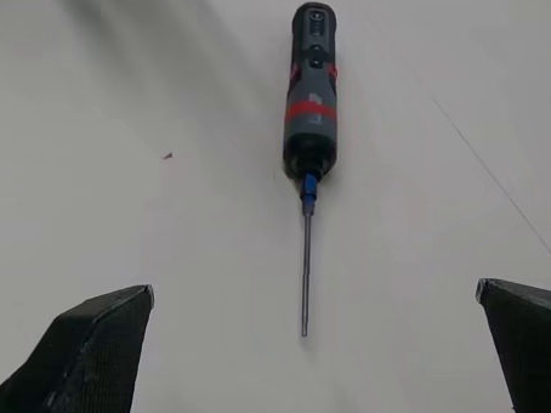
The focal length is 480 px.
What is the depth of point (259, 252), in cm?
25.5
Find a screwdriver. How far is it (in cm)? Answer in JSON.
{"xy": [308, 91], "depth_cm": 29.2}
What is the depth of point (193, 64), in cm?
31.3
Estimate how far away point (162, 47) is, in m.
0.313
